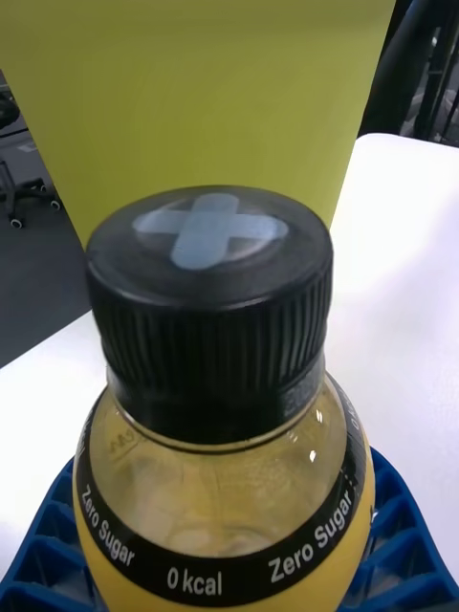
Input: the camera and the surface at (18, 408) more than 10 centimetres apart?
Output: yep
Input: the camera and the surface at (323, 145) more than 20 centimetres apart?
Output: nope
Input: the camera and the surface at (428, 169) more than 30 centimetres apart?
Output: yep
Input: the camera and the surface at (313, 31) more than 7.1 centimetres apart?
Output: yep
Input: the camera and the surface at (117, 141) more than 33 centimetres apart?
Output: nope
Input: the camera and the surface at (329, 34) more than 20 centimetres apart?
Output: nope
